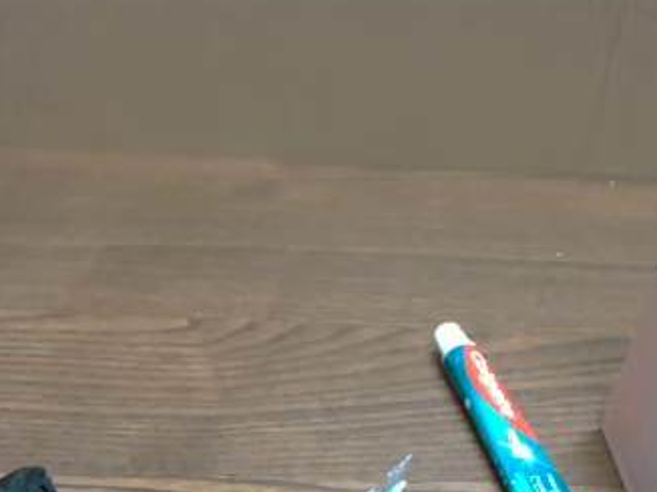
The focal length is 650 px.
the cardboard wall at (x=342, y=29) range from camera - 21.7 inches
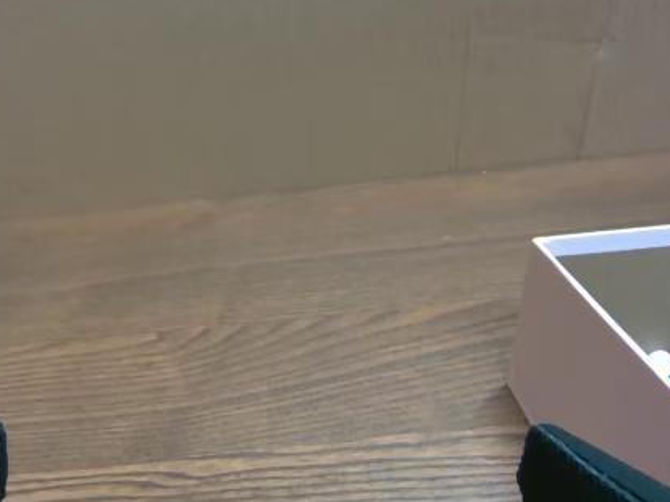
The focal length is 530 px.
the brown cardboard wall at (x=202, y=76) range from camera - 20.9 inches
